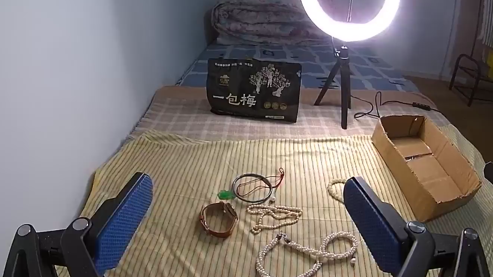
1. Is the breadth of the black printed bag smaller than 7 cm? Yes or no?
no
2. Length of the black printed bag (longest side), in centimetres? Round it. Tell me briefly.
I'd say 24 cm.
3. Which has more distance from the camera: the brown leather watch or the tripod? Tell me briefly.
That's the tripod.
